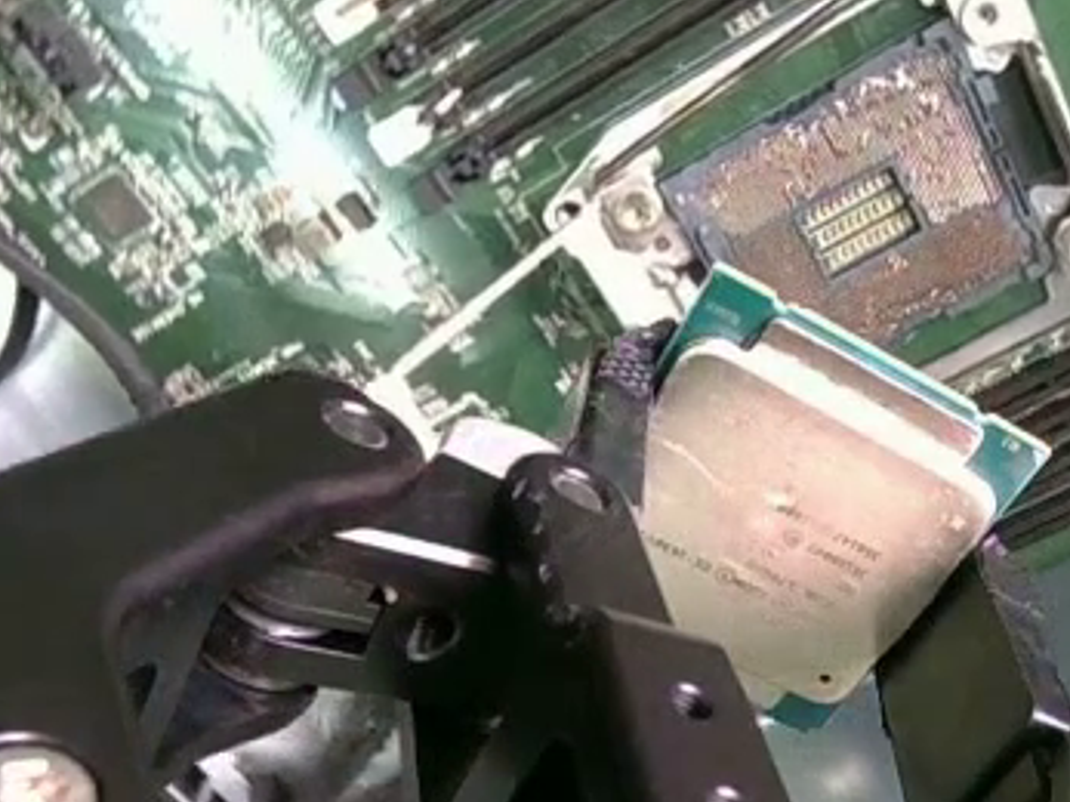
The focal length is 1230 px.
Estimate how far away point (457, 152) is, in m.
0.212
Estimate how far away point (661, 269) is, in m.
0.230
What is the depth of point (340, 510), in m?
0.100
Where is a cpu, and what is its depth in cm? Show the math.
Pixel: (815, 513)
Edges: (648, 426), (933, 593)
Size in pixels = sqrt((933 - 648)^2 + (593 - 426)^2) = 330 px
True size: about 4.2 cm
Distance from the camera = focal length * true size / size in pixels = 1230 * 4.2 / 330 = 15.7 cm
